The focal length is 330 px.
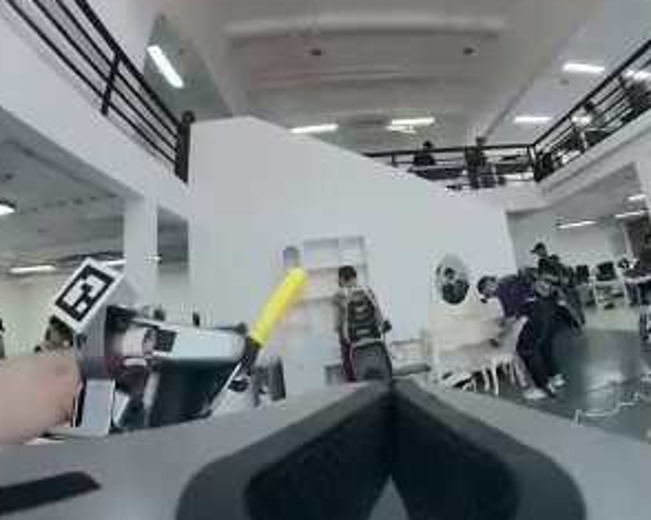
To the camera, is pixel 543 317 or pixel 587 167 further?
pixel 587 167

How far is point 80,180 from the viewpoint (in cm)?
300.3

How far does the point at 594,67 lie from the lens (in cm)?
495.7

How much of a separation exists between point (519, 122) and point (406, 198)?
6099 millimetres

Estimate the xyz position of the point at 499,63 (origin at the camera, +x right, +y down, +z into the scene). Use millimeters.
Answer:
(3588, -4194, 5719)

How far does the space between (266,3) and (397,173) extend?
383.1cm

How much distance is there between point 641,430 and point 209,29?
22.751 feet

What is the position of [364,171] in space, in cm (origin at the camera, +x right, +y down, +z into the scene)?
(43.4, -102.7, 377.6)

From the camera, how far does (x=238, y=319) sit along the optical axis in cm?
361.6

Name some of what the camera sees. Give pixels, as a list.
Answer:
- screwdriver [275, 304]

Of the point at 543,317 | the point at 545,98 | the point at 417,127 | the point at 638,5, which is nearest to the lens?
the point at 543,317

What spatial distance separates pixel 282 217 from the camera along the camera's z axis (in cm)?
373.6

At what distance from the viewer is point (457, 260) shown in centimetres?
366.6

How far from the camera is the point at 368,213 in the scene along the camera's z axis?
370.9 centimetres

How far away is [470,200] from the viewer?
147.68 inches

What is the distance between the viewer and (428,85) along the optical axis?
6755 mm

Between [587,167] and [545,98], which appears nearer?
[587,167]

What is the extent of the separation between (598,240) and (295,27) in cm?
897.6
